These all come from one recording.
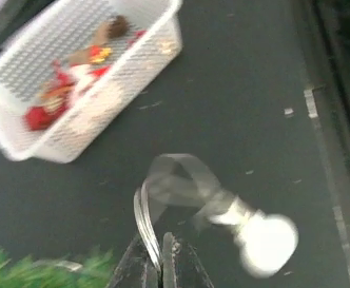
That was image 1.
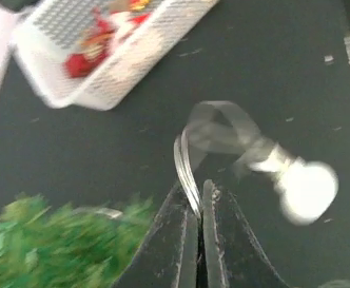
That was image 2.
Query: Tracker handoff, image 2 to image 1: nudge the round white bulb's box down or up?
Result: Down.
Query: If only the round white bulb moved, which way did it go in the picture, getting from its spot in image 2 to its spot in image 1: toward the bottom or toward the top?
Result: Toward the bottom.
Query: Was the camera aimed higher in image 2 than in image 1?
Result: No.
